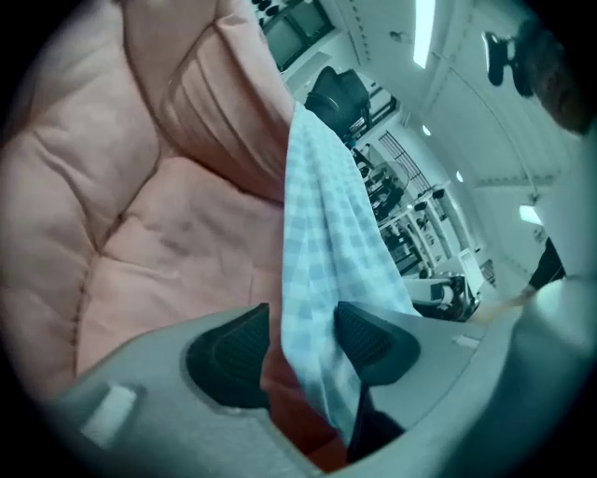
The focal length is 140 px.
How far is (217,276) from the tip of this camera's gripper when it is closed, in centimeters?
13.2

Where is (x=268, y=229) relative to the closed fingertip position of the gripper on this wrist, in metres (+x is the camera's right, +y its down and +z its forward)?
(-0.066, -0.059, 0.132)

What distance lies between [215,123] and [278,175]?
11.8cm

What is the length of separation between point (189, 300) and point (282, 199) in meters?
0.215

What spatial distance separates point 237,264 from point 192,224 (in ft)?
0.274

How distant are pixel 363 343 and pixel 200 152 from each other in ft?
0.865

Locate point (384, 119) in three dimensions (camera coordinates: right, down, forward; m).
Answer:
(3.660, -4.964, 4.586)

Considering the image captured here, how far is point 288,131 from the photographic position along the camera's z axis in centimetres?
16.9

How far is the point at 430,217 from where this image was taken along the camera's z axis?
1973 mm

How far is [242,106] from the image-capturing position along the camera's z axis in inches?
5.36

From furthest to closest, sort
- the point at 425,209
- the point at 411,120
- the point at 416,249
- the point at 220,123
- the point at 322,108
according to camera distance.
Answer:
1. the point at 411,120
2. the point at 425,209
3. the point at 416,249
4. the point at 322,108
5. the point at 220,123

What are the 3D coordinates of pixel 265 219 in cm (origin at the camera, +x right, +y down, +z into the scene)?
(-6.3, -2.2, 24.0)

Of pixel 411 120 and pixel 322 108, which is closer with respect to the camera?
pixel 322 108

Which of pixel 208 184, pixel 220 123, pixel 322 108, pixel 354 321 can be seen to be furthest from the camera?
pixel 322 108

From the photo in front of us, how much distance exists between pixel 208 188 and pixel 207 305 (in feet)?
0.519

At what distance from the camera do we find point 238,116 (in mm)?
142

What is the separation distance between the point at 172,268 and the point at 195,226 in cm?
6.0

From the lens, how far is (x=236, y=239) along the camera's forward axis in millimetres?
198

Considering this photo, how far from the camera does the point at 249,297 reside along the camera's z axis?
18.7 cm

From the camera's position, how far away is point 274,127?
163 mm

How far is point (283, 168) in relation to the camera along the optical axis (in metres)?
0.207

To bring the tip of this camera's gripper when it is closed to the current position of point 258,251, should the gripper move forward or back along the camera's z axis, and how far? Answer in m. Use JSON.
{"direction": "forward", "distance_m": 0.113}

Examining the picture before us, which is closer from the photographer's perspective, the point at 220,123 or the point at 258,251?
the point at 220,123

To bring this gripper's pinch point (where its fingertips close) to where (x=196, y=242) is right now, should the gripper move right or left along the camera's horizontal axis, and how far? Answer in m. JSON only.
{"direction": "left", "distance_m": 0.144}

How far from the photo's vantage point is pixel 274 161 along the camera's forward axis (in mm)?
196

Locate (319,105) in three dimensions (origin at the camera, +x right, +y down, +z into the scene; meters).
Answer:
(0.084, -0.583, 0.514)

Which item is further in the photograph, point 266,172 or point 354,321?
point 266,172
